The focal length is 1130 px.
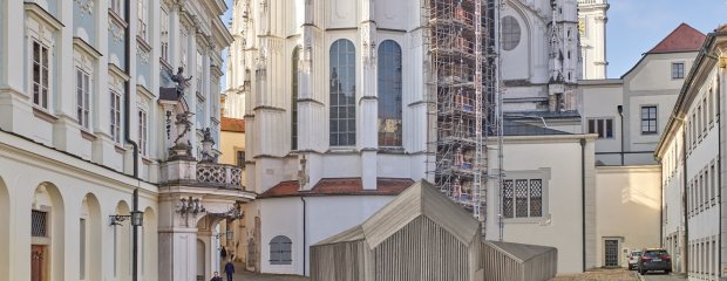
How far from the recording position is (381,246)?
1786 centimetres

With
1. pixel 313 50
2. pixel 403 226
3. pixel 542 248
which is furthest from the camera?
pixel 313 50

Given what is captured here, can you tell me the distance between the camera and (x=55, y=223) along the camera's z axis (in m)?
20.7

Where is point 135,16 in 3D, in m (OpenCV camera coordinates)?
(-5.46, -2.96, 27.16)

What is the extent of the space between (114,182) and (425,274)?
945cm

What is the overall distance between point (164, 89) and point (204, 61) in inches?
328

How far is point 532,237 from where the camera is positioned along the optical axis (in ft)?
188

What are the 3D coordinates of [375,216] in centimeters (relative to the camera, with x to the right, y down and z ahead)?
(20, 126, 1889)

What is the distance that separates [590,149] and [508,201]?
16.2 feet

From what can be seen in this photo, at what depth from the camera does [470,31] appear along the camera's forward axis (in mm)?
58125

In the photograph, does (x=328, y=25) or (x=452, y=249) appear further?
(x=328, y=25)

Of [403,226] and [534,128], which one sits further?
[534,128]

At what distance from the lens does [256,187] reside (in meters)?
56.8

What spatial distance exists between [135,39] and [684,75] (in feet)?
167

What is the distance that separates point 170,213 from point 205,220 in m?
4.14

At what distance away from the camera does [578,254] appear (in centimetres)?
5672

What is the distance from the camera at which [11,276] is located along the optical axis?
17.3m

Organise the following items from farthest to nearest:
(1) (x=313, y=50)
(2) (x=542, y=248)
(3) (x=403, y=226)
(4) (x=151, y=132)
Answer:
(1) (x=313, y=50) > (4) (x=151, y=132) > (2) (x=542, y=248) > (3) (x=403, y=226)

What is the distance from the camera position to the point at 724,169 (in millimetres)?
32781

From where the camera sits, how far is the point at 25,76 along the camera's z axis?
18156 millimetres

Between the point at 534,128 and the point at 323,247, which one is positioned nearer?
the point at 323,247

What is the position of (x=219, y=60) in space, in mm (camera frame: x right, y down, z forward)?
(-5596, -3129, 44219)

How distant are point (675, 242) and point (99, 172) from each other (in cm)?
3783
